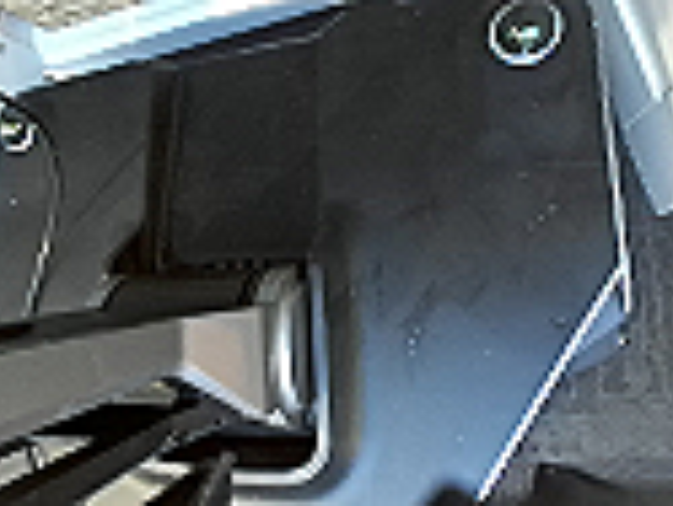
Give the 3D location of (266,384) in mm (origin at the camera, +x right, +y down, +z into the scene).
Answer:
(-48, 90, 317)

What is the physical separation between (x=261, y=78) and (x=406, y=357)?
330 mm

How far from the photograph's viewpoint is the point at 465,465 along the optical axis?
36.5 centimetres

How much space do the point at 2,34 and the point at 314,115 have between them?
1.755ft

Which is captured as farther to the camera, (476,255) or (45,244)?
(45,244)

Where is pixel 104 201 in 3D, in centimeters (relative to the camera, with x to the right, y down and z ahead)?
(-24.7, -5.5, 48.3)

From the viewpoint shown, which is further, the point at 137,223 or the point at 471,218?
the point at 137,223

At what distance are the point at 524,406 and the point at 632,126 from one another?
34.9cm

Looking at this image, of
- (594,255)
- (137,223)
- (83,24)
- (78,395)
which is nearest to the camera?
(78,395)

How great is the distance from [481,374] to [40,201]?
19.24 inches

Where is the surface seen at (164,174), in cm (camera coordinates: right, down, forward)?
(-18.6, -8.4, 49.5)

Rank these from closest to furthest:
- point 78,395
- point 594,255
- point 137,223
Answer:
point 78,395 → point 594,255 → point 137,223

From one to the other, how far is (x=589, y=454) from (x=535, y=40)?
502 mm

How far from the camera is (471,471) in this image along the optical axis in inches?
14.32

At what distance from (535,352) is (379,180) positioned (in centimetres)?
18.4

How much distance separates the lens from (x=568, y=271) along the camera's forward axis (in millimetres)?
368

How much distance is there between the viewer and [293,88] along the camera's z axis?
491mm

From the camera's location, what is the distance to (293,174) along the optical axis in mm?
467

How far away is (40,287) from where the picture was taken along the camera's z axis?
49.0cm

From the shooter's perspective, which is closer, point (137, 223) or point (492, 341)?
point (492, 341)

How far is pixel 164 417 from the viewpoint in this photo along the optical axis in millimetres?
251

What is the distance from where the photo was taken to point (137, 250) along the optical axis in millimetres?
465

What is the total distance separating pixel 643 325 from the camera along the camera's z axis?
60.3cm
